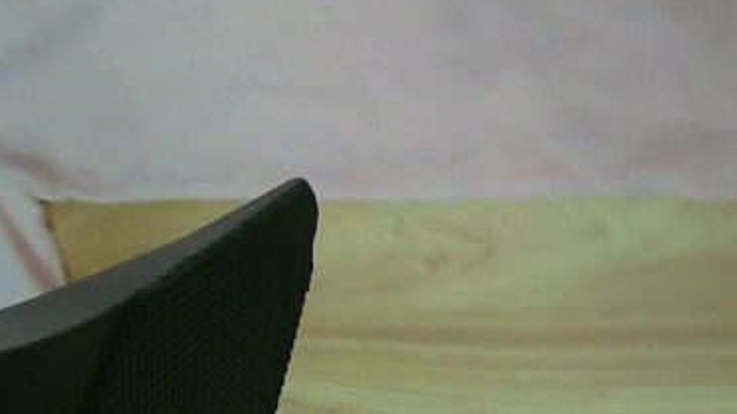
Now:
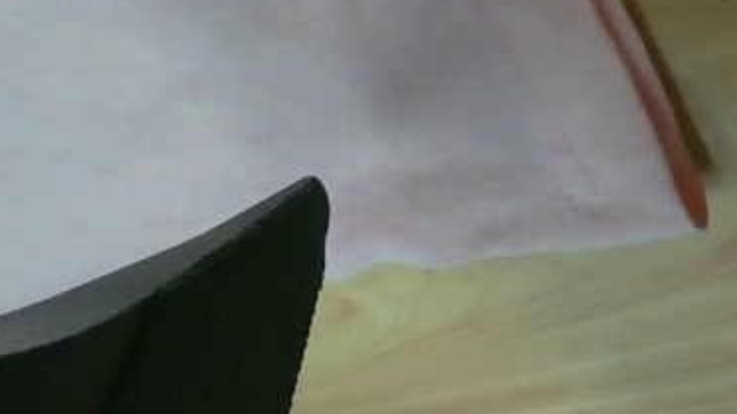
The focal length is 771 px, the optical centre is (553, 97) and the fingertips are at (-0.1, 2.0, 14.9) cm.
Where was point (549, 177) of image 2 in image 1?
out of view
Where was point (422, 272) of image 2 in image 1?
[678, 205]
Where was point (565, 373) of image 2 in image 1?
out of view
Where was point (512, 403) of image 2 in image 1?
[687, 337]
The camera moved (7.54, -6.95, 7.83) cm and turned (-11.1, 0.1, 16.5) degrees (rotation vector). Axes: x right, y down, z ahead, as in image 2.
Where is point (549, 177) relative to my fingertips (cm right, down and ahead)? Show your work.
Match in image 1: out of view, so can't triangulate
Depth ≈ 16.3 cm
Right of the camera = (x - centre x) * depth / focal length = (549 - 553) * 16.3 / 771 = -0.1 cm
Down from the camera = (y - centre y) * depth / focal length = (177 - 97) * 16.3 / 771 = 1.7 cm
From the fingertips = (right, down, depth) - fingertips = (-0.1, 1.7, 16.3) - (-0.1, 2.0, 14.9) = (0.0, -0.3, 1.4) cm
Between the fingers? maybe
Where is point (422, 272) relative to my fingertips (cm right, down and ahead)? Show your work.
Match in image 1: (678, 205)
Lens distortion: small
Without the rotation = (678, 205) rotated by (11.1, -0.1, -16.5) degrees = (680, 17)
Shift in x = 680 - 422 = 258 px
Pixels from centre = 680 - 553 = 127 px
Depth = (focal length * move right - pixels from centre * move ahead) / shift = (771 * 7.54 - 127 * 7.83) / 258 = (5813.34 - 994.41) / 258 = 4818.93 / 258 = 18.7 cm
Right of the camera = (x - centre x) * depth / focal length = (422 - 553) * 18.7 / 771 = -3.2 cm
Down from the camera = (y - centre y) * depth / focal length = (272 - 97) * 18.7 / 771 = 4.2 cm
From the fingertips = (right, down, depth) - fingertips = (-3.2, 4.2, 18.7) - (-0.1, 2.0, 14.9) = (-3.1, 2.2, 3.8) cm
Between the fingers? no
